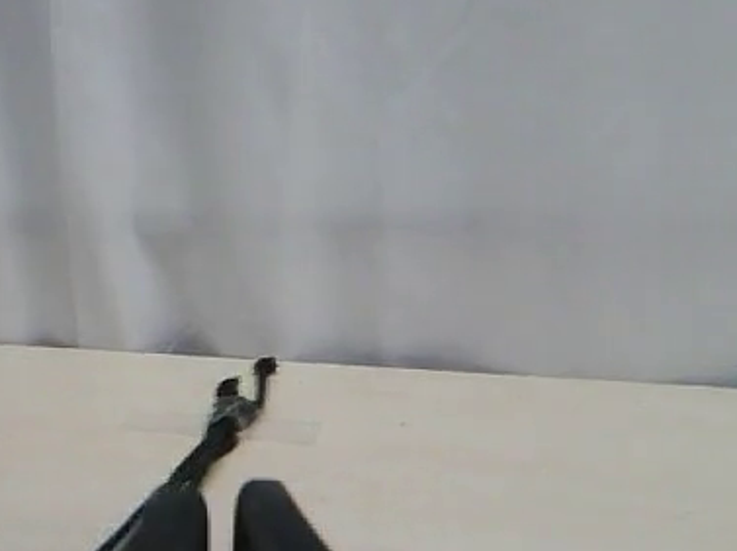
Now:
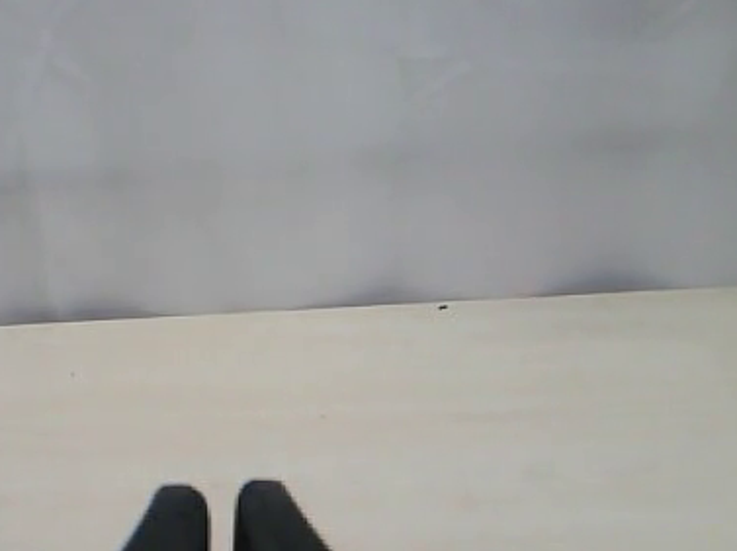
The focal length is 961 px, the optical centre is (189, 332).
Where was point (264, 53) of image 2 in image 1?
[661, 102]
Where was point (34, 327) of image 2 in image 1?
[366, 369]
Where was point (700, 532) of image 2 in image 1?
out of view
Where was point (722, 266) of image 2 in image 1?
out of view
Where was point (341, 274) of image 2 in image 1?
[725, 351]
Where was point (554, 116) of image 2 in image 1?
out of view
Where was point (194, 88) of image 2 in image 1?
[573, 137]
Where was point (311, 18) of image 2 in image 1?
[724, 65]
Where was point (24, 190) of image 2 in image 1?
[373, 232]
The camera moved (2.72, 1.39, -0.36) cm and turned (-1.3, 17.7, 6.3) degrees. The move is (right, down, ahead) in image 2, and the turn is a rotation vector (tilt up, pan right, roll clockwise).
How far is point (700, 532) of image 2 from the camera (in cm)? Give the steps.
Same point in image 1: out of view, so can't triangulate
Depth by eye ≈ 46.2 cm
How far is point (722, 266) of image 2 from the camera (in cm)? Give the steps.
Same point in image 1: out of view, so can't triangulate
Depth by eye ≈ 73.6 cm
